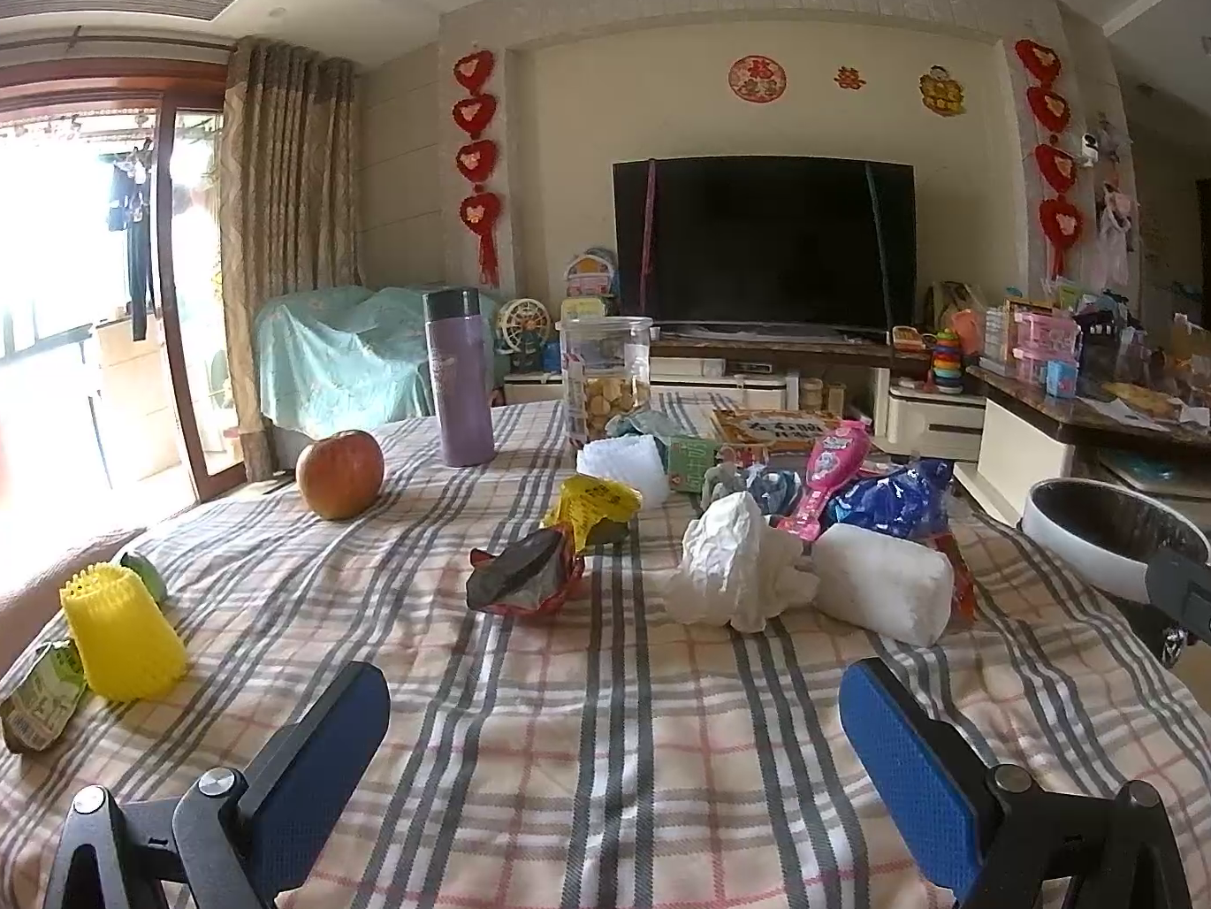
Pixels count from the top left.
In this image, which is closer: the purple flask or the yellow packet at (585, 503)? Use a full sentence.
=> Of the purple flask and the yellow packet at (585, 503), nearest the camera position is the yellow packet.
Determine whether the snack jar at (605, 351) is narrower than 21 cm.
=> yes
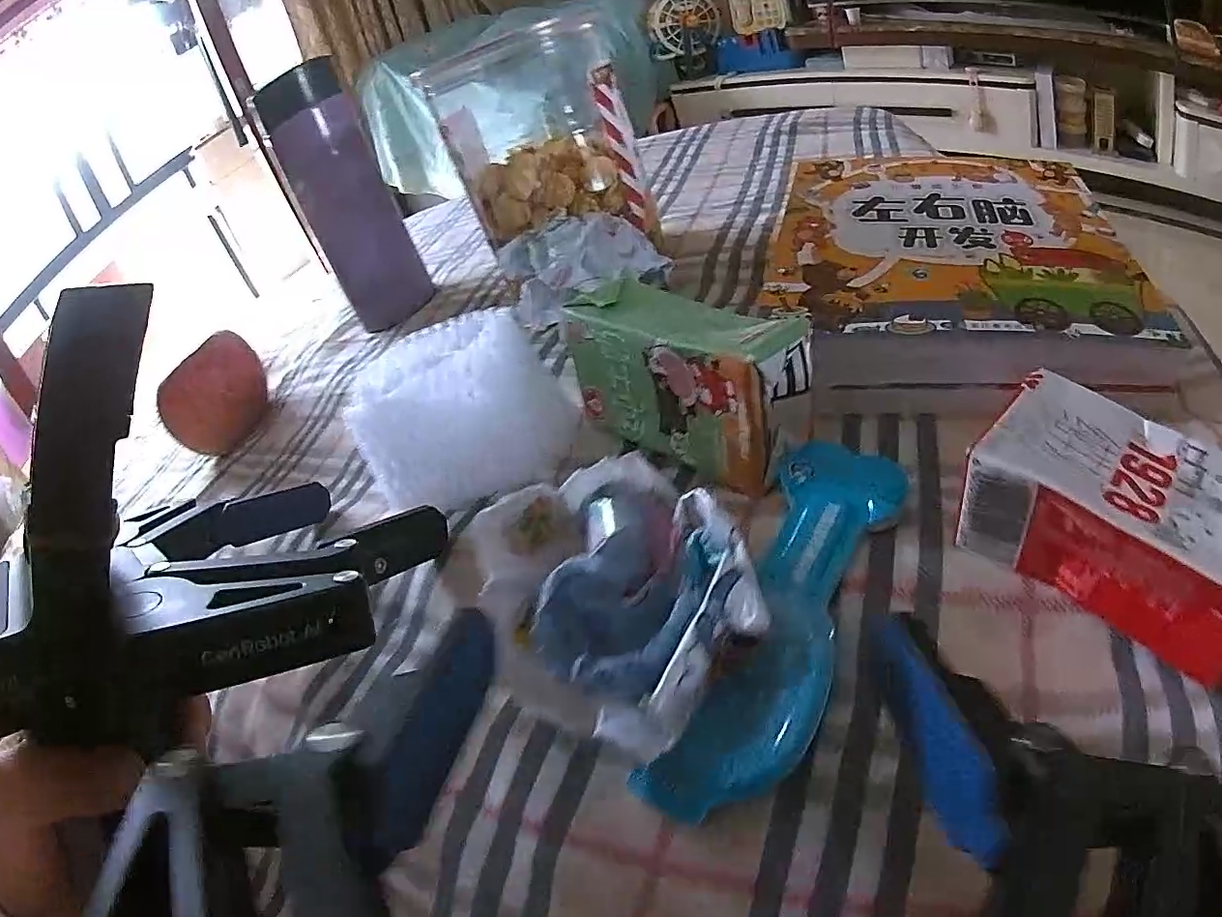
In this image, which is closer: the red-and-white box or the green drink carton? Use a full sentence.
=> Of the red-and-white box and the green drink carton, nearest the camera position is the red-and-white box.
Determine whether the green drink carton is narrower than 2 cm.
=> no
